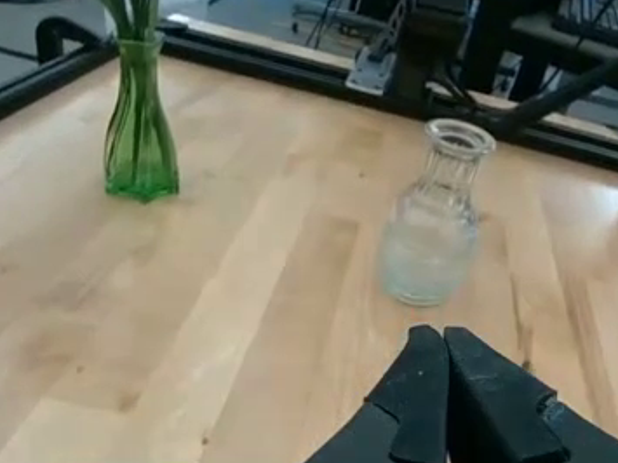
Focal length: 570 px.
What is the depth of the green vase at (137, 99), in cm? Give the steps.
Actual size: about 12.7 cm
Edges: (135, 40), (143, 201)
Apparent size = sqrt((143 - 135)^2 + (201 - 40)^2) = 161 px
Depth = focal length * actual size / apparent size = 570 * 12.7 / 161 = 45.0 cm
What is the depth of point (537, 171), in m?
0.70
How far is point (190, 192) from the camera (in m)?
0.49
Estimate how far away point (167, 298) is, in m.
0.39
